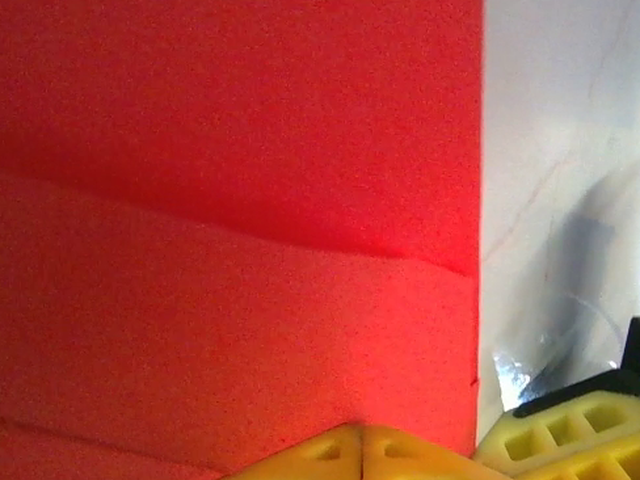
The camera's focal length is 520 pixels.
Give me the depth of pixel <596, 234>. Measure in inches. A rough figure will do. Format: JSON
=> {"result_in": 7}
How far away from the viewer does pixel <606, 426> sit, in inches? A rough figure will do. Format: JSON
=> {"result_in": 5}
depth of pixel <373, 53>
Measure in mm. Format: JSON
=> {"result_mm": 67}
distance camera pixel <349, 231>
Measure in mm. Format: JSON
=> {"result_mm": 75}
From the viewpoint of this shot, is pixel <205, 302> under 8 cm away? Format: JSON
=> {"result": true}
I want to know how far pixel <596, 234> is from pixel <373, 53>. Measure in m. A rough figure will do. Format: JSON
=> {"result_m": 0.13}
